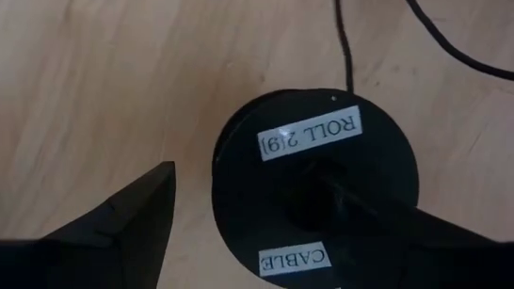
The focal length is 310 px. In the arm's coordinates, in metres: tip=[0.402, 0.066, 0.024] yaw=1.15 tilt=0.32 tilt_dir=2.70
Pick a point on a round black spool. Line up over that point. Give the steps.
Round black spool: pixel (316, 181)
Going straight down, the gripper lands at: (243, 175)
Gap right in the picture ≈ 0.022 m
Gap up in the picture ≈ 0.001 m
Picture right, in the arm's axes = (cos(yaw), sin(yaw)) = (cos(1.15), sin(1.15)) = (0.408, 0.913)
Picture up, in the arm's axes = (-sin(yaw), cos(yaw)) = (-0.913, 0.408)
Move = gap right × picture right + gap up × picture up = 0.022 × (0.408, 0.913) + 0.001 × (-0.913, 0.408) = (0.008, 0.020) m
Goal = tip + move = (0.402, 0.066) + (0.008, 0.020) = (0.410, 0.086) m
Length of the move = √(0.008² + 0.020²) = 0.022 m
Lined up before moving (within 0.02 m)? 0.022 ≥ 0.02, so no
